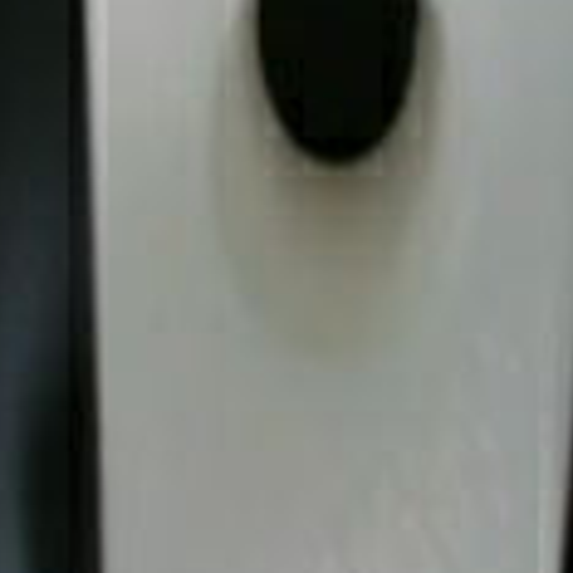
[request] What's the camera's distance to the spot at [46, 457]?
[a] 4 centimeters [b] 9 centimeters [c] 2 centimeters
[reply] [b]
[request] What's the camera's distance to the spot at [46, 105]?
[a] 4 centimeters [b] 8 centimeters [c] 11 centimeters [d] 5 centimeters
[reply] [b]
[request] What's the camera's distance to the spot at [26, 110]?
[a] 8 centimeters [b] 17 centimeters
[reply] [a]
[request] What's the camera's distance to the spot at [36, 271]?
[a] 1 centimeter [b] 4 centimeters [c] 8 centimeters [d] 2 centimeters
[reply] [c]
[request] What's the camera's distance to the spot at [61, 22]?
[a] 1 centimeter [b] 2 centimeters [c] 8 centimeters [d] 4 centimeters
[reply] [c]
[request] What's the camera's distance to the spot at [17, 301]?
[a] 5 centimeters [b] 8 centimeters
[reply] [b]
